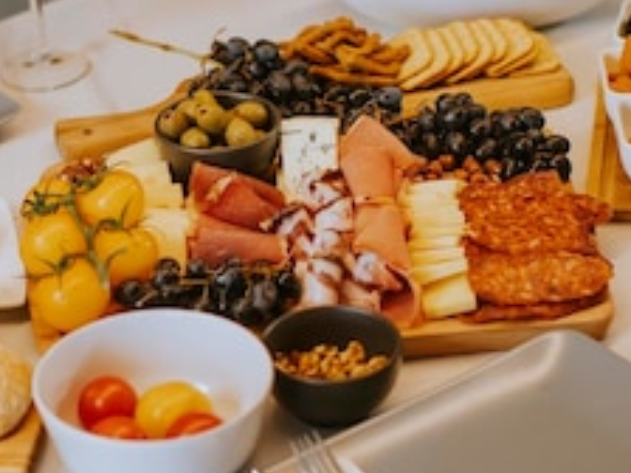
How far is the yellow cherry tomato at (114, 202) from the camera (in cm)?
171.7
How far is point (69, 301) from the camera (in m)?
1.656
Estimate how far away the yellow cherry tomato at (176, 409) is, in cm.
150.8
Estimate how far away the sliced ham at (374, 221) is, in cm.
169.9
